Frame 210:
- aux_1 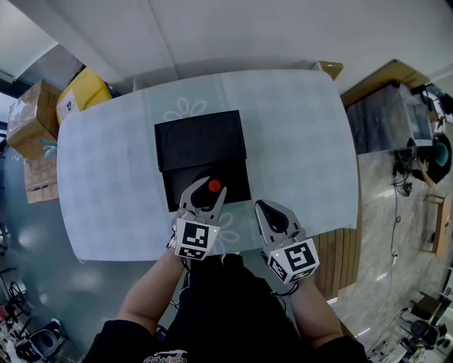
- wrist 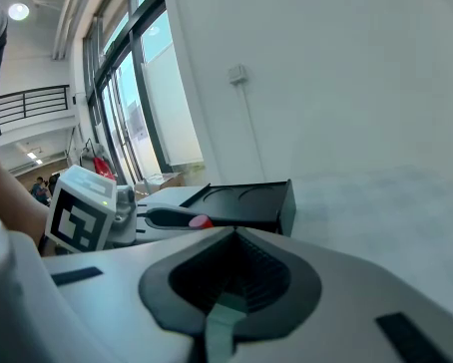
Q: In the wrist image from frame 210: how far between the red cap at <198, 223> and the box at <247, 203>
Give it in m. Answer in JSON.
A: {"answer_m": 0.13}
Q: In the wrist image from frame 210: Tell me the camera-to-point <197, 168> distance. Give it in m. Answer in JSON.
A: {"answer_m": 1.62}
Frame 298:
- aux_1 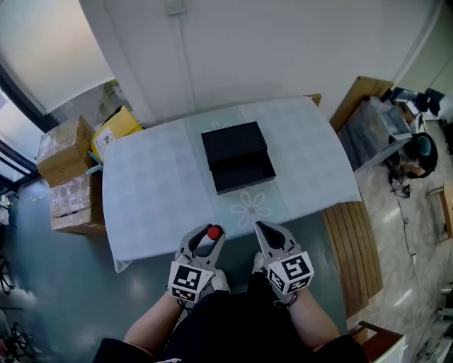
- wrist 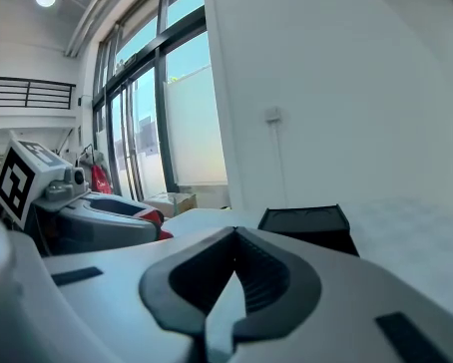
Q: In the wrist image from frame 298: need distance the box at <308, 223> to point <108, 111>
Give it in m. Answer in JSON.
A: {"answer_m": 3.32}
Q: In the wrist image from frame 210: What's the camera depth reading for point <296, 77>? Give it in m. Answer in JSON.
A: {"answer_m": 0.51}
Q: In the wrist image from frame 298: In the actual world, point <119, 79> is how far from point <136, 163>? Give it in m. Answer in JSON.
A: {"answer_m": 1.43}
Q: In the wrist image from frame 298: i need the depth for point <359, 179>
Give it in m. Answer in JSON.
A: {"answer_m": 0.66}
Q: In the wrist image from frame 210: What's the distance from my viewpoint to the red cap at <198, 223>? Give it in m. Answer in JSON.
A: {"answer_m": 0.21}
